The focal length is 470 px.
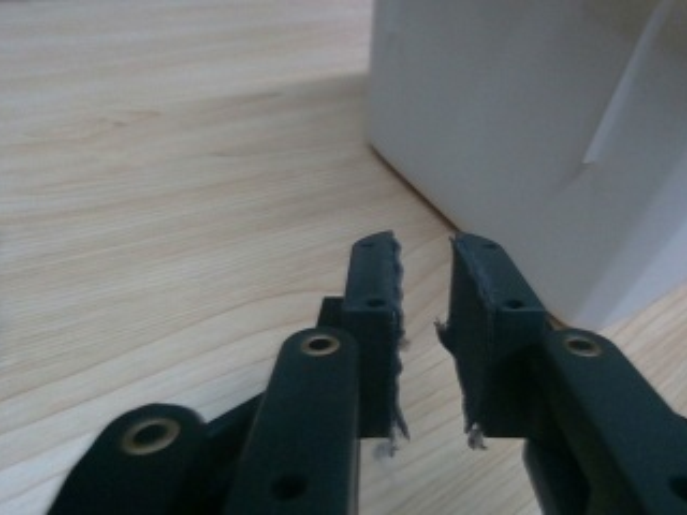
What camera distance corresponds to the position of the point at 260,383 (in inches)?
6.07

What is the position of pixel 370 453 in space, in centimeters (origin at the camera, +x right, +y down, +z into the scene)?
(0.8, 5.9, 13.9)

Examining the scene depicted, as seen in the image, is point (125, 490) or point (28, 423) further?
point (28, 423)

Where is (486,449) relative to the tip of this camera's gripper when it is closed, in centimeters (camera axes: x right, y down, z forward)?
(2.5, 5.3, 2.9)

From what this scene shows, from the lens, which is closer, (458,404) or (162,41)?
(458,404)

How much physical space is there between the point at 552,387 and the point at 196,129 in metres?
0.239

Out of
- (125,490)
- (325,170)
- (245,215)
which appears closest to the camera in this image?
(125,490)

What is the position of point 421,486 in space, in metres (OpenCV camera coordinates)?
(0.023, 0.066, 0.133)

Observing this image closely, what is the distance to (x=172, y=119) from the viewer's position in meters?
0.264

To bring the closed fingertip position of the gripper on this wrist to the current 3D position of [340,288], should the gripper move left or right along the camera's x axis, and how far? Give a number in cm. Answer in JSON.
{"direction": "left", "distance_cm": 2.0}

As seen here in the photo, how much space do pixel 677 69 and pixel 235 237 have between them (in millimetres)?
163

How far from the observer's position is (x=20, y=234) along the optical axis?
0.642 feet

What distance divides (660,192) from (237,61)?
280 millimetres

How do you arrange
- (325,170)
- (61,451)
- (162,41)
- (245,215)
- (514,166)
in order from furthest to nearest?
(162,41)
(325,170)
(245,215)
(514,166)
(61,451)

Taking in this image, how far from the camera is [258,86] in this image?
0.975ft

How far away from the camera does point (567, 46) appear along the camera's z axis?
129mm

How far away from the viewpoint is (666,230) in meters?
0.128

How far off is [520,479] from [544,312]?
0.286ft

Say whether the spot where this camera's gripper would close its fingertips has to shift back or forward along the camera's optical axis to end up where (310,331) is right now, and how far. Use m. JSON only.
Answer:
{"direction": "back", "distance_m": 0.035}

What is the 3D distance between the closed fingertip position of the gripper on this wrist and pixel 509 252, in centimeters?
8.6

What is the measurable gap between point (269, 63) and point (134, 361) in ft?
0.776

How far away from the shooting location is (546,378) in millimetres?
68

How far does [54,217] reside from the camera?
0.667ft

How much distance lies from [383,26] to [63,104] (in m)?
0.185

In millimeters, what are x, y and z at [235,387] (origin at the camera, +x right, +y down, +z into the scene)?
(-35, 42, 153)

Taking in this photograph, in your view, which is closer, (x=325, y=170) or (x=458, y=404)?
(x=458, y=404)

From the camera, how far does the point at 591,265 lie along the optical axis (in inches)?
5.90
